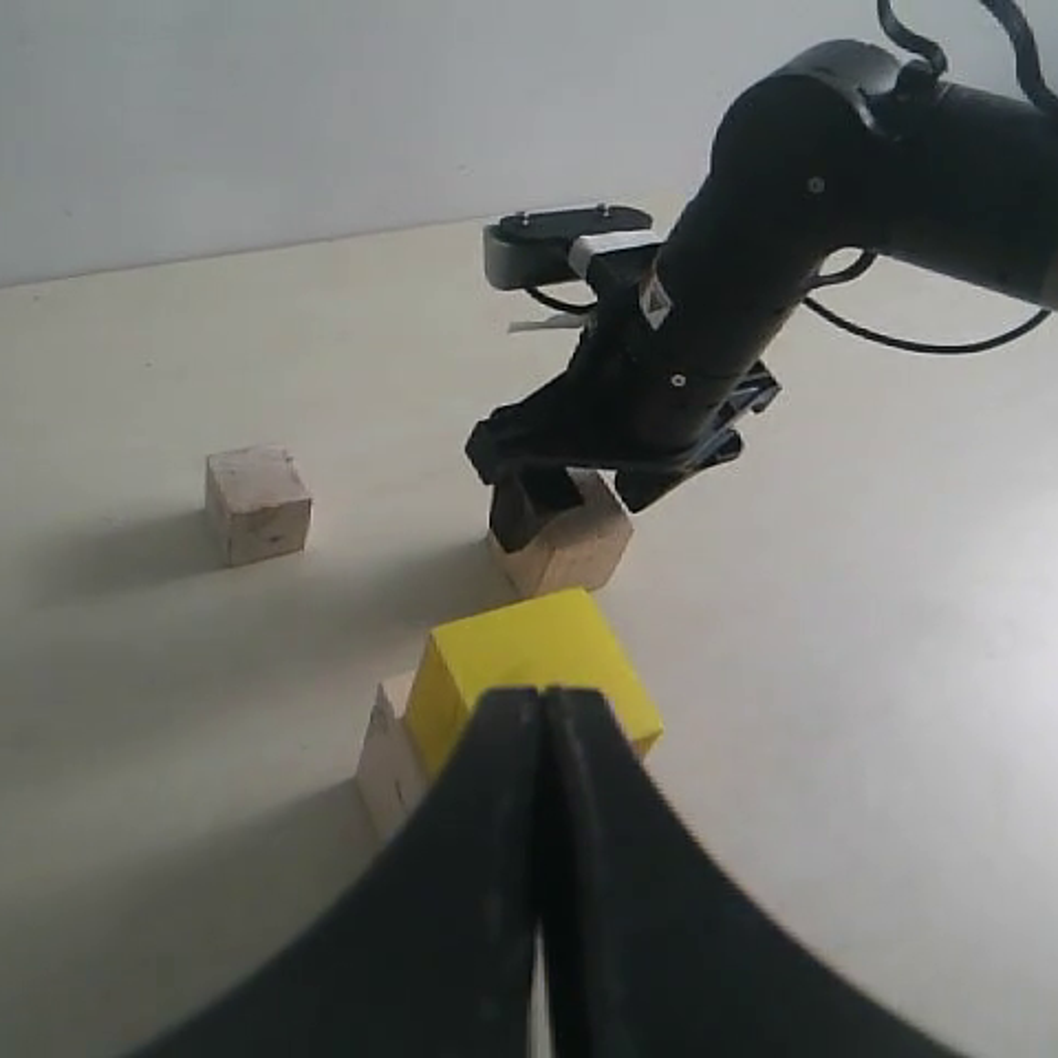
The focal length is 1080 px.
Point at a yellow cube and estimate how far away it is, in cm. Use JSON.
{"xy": [552, 640], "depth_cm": 37.0}
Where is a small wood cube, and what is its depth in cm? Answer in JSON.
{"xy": [258, 497], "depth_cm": 50.6}
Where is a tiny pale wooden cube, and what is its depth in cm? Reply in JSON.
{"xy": [395, 781], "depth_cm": 41.8}
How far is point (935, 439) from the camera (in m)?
0.726
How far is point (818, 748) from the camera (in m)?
0.539
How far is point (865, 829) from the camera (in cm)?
51.4
